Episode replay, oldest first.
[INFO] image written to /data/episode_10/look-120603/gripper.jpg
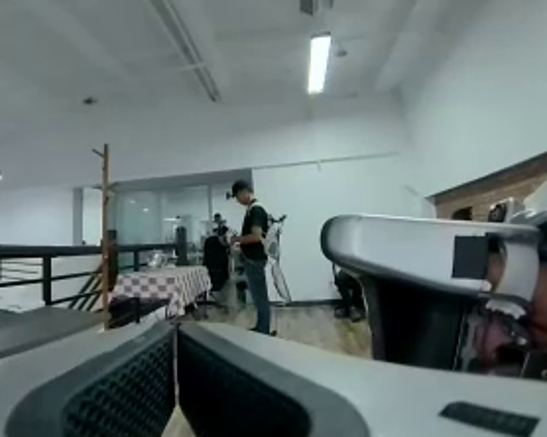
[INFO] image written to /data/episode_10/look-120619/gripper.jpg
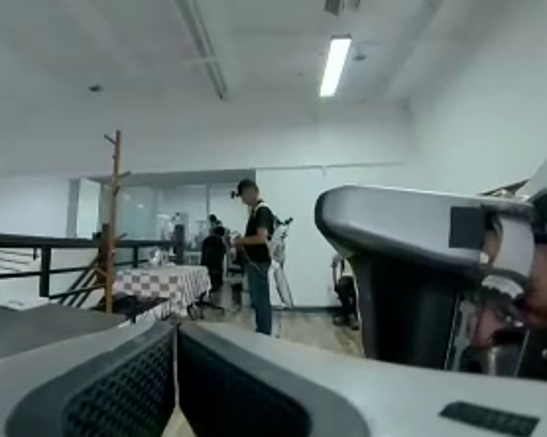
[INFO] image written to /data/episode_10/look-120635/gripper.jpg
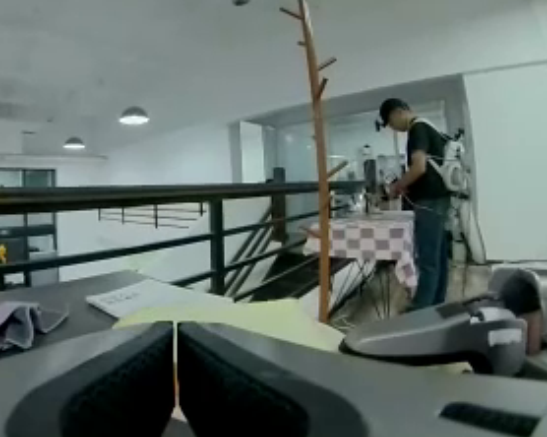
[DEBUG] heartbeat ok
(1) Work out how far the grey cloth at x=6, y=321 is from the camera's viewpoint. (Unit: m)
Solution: 0.34
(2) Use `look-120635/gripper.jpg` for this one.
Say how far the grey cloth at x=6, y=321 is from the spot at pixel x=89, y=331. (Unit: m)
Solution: 0.14
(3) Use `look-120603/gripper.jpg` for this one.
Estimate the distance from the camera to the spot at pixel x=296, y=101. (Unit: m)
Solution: 4.80
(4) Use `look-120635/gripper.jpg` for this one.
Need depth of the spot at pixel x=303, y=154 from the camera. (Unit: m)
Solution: 5.47
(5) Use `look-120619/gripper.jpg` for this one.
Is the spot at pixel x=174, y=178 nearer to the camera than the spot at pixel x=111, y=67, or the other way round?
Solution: spot at pixel x=111, y=67
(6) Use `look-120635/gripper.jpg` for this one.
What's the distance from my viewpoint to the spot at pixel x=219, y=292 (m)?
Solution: 1.40
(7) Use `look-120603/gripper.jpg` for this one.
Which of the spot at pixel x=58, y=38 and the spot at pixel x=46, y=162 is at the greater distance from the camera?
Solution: spot at pixel x=46, y=162
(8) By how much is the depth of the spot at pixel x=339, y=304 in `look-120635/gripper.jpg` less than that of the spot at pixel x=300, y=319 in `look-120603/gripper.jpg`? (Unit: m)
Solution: 1.52
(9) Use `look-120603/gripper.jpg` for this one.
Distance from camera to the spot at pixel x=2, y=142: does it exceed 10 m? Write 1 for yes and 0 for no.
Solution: 0
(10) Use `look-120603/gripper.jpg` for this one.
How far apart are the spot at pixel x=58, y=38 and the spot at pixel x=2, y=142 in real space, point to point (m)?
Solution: 3.54
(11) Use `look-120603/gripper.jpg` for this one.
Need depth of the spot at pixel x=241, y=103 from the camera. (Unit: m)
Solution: 4.78
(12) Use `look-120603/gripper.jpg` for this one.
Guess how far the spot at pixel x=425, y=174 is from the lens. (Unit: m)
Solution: 4.46
